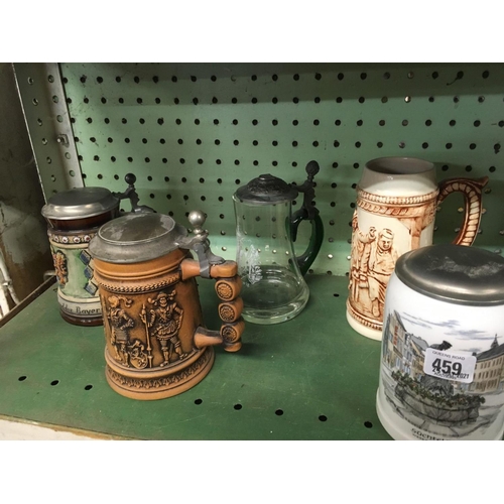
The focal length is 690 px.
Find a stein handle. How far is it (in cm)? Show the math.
Pixel: (310, 217)
Endpoints: (304, 274), (309, 161)
Size in pixels = sqrt((309 - 304)^2 + (274 - 161)^2) = 113 px
Physical size ≈ 11.5 cm
Depth = focal length * physical size / size in pixels = 690 * 11.5 / 113 = 70.2 cm
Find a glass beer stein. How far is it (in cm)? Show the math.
Pixel: (273, 246)
Endpoints: (269, 323), (277, 177)
Size in pixels = sqrt((277 - 269)^2 + (323 - 177)^2) = 146 px
Physical size ≈ 15.4 cm
Depth = focal length * physical size / size in pixels = 690 * 15.4 / 146 = 72.8 cm
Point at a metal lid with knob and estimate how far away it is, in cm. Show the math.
Pixel: (151, 239)
Endpoints: (92, 239), (208, 240)
Size in pixels = sqrt((208 - 92)^2 + (240 - 239)^2) = 116 px
Physical size ≈ 9.7 cm
Depth = focal length * physical size / size in pixels = 690 * 9.7 / 116 = 57.7 cm
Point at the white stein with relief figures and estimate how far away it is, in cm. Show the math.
Pixel: (397, 228)
Endpoints: (347, 319), (433, 165)
Size in pixels = sqrt((433 - 347)^2 + (319 - 165)^2) = 176 px
Physical size ≈ 16.0 cm
Depth = focal length * physical size / size in pixels = 690 * 16.0 / 176 = 62.7 cm
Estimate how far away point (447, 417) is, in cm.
52.3
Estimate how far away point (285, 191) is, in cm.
65.4
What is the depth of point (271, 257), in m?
0.745
